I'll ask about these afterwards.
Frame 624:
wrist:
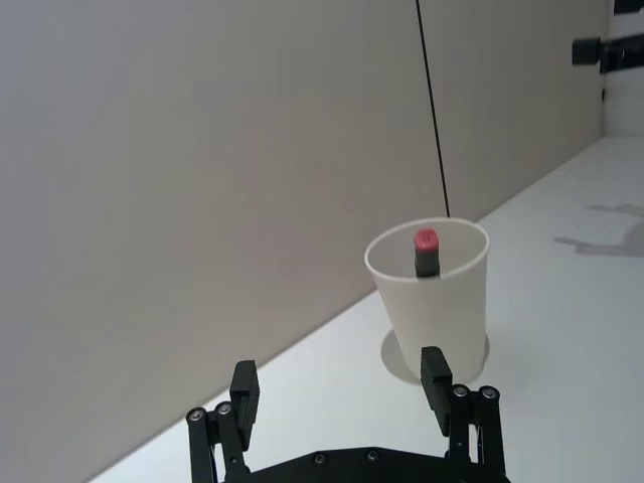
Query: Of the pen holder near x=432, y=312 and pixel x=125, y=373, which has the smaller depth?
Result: The pen holder near x=432, y=312
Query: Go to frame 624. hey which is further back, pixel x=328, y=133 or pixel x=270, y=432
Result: Pixel x=328, y=133
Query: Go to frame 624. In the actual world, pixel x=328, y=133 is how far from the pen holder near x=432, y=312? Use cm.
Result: 18.2 centimeters
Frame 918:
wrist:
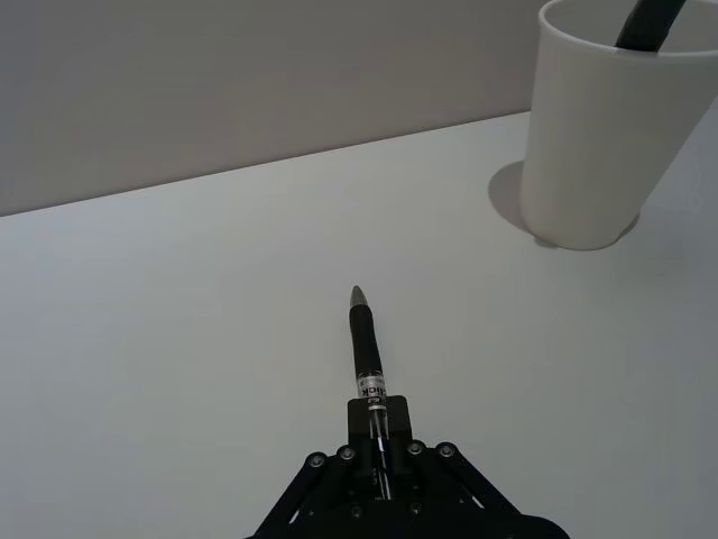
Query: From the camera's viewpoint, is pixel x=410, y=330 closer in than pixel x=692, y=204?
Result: Yes
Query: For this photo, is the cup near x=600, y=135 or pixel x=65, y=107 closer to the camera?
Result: The cup near x=600, y=135
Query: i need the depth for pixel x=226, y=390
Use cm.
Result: 19.3 centimeters
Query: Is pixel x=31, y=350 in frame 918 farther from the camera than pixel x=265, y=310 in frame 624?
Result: No
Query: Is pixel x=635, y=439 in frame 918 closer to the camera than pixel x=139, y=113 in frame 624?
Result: Yes
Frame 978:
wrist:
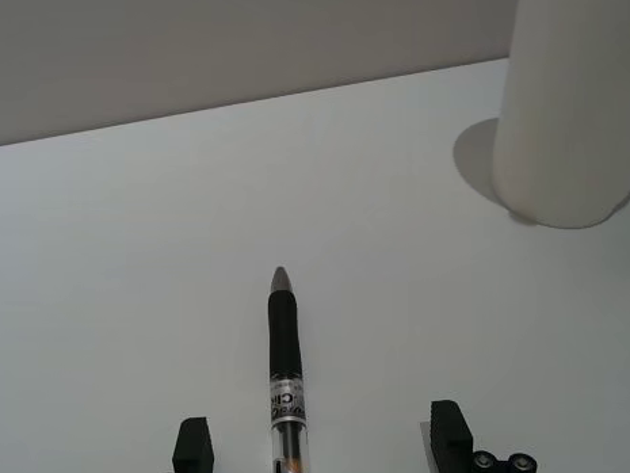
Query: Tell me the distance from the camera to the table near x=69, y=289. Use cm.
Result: 21.3 centimeters
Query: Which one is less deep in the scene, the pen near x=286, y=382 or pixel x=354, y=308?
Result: The pen near x=286, y=382
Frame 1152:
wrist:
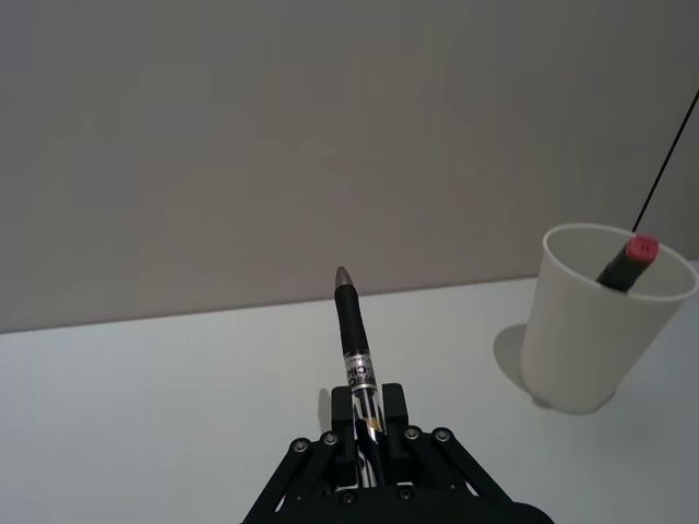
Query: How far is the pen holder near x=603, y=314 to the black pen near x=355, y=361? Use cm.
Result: 15.0 centimeters
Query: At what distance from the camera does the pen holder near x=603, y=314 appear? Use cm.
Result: 23.3 centimeters
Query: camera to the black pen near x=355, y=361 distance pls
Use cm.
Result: 17.1 centimeters
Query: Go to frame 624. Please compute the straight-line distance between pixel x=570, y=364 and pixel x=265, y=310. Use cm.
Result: 24.4 centimeters
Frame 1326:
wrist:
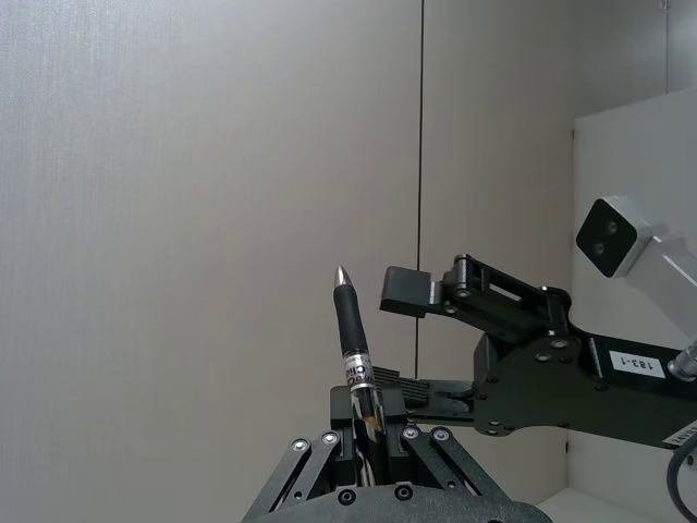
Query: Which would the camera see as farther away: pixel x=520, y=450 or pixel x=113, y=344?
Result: Pixel x=520, y=450
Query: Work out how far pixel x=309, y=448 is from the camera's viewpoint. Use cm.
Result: 14.4 centimeters
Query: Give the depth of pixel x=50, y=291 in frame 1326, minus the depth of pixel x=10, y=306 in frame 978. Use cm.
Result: 8.7 centimeters
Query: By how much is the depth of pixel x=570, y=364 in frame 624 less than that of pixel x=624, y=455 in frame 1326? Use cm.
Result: 43.2 centimeters
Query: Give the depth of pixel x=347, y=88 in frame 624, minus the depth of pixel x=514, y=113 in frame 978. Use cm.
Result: 13.1 centimeters
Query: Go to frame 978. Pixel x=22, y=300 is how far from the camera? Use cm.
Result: 20.8 centimeters
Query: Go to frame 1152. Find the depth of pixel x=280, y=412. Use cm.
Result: 27.3 centimeters
